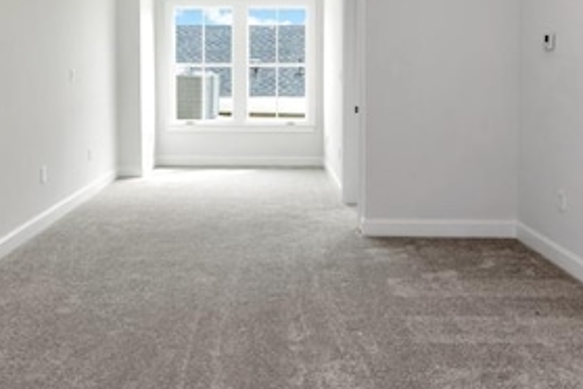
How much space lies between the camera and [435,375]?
2.61m

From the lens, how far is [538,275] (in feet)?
12.8

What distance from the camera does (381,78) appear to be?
4.43 meters

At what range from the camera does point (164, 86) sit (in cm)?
782

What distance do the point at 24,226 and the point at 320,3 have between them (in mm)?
4991

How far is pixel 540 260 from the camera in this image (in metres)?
4.18

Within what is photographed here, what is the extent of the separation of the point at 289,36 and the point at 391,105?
374 cm

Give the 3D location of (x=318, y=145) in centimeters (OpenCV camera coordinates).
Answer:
(32, -68, 802)

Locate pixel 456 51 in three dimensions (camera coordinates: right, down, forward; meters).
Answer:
(1.17, -1.05, 4.42)

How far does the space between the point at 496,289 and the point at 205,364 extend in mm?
1803

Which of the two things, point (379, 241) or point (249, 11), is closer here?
point (379, 241)

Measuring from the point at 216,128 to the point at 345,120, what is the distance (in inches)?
107

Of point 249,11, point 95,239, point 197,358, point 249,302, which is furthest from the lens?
point 249,11

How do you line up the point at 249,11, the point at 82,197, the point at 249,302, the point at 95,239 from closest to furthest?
the point at 249,302, the point at 95,239, the point at 82,197, the point at 249,11

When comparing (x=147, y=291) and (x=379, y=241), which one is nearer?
(x=147, y=291)

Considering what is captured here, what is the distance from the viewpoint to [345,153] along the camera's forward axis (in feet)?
18.9

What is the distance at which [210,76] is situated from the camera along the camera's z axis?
311 inches

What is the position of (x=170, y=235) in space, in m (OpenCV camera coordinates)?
(-0.93, 0.29, 4.59)

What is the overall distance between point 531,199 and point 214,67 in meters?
4.70

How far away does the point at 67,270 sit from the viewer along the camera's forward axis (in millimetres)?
3722

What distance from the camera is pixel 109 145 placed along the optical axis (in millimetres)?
6602

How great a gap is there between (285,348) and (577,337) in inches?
52.4
